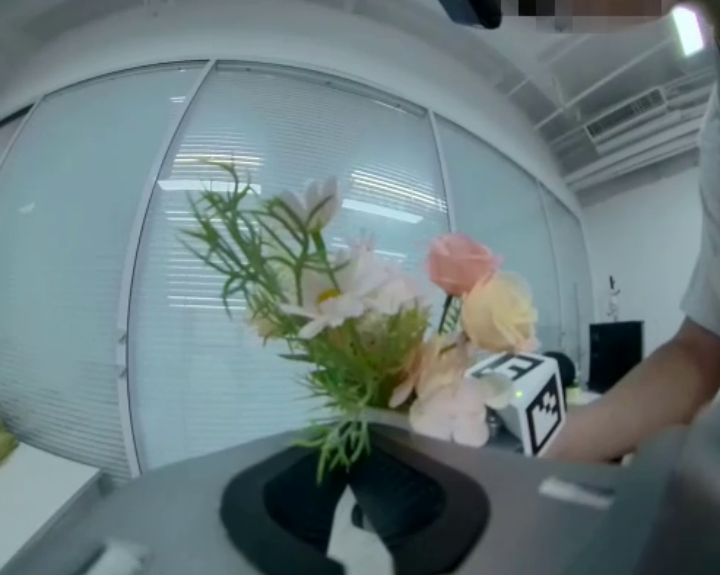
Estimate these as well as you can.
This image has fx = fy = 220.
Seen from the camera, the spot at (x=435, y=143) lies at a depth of 101.0 cm.
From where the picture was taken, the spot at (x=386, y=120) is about 92.0 cm away.
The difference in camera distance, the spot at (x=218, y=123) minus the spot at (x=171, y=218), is 10.5 cm.
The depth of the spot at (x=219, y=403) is 48.4 cm.
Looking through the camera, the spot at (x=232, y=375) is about 51.5 cm away.
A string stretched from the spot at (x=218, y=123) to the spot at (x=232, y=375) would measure 87.6 cm.
